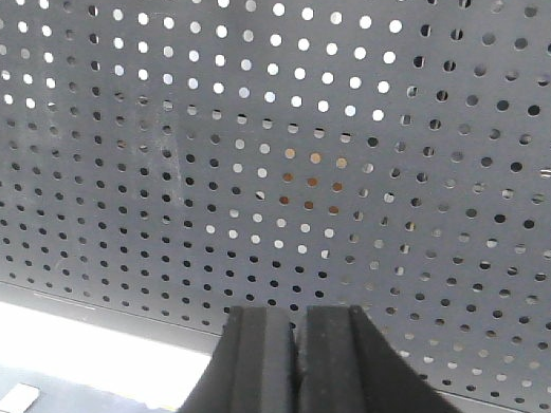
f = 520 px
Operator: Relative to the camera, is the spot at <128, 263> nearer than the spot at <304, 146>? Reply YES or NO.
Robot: NO
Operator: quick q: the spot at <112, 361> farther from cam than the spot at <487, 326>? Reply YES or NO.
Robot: YES
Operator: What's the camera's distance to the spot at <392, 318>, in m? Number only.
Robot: 0.351
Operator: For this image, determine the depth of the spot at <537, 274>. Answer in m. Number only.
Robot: 0.317
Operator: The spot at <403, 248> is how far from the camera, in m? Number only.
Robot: 0.331
